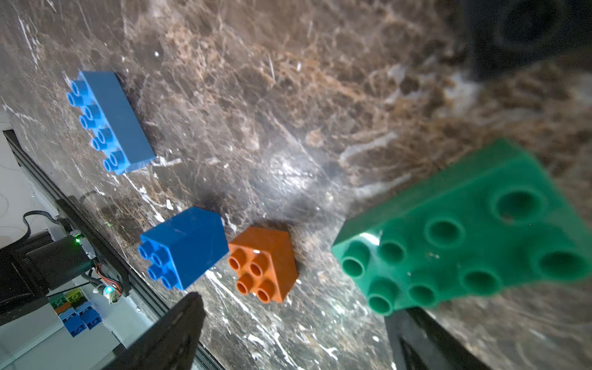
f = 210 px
- Operator question: how far should I jog the arm left/right and up/down to center on the orange square? Tell me briefly.
- Just 1.8 centimeters left and 0.5 centimeters up.
- Give me the in-plane correction for aiming the gripper at the green oblong brick. Answer in a sentence.
- Slide 4.5 centimeters right and 5.2 centimeters up.
- what's the forward distance to the orange square from the fingertips along the gripper's pointing direction
Tell me briefly.
- Roughly 1.6 centimeters.
- What's the distance to the green oblong brick from the camera position? Tell me briefly.
- Looks like 5.6 centimeters.
